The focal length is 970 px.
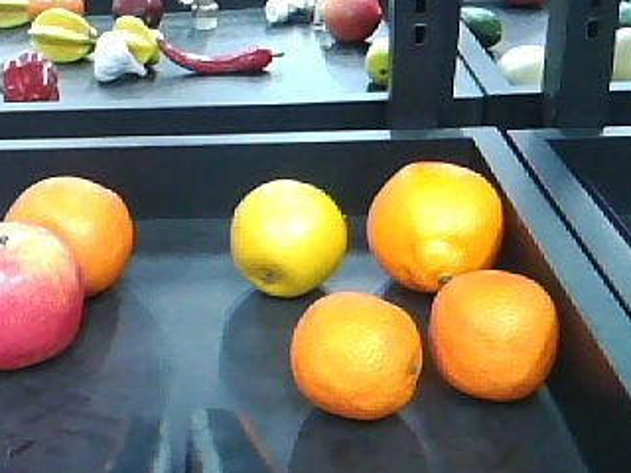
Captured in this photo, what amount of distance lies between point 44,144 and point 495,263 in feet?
1.29

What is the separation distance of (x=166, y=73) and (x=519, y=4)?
1.932 ft

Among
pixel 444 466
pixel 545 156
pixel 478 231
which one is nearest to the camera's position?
pixel 444 466

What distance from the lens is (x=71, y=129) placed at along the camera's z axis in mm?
928

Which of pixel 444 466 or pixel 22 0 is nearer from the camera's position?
pixel 444 466

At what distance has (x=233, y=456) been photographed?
0.346 ft

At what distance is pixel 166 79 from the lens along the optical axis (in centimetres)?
125.8

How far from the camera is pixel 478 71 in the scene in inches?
39.43

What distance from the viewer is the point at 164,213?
2.811ft

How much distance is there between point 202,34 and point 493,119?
0.66m

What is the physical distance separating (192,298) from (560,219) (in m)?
0.27

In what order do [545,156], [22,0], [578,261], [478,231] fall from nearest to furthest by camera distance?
[578,261] < [478,231] < [545,156] < [22,0]

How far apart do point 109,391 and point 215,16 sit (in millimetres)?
997

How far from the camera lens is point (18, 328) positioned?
0.59 m

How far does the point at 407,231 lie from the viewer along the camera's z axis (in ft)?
2.28

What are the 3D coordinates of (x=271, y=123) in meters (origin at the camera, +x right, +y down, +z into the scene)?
(-0.043, -0.109, 0.937)

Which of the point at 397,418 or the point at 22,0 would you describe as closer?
the point at 397,418

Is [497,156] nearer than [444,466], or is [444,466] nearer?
[444,466]

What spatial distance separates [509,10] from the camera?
1.52 metres

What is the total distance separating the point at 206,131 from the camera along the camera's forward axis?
36.91 inches

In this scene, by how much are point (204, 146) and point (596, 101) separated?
32.9 centimetres

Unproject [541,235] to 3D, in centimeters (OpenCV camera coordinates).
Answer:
(14.5, -0.1, 66.3)

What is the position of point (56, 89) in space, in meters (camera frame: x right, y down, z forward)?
(-0.302, -0.172, 1.111)
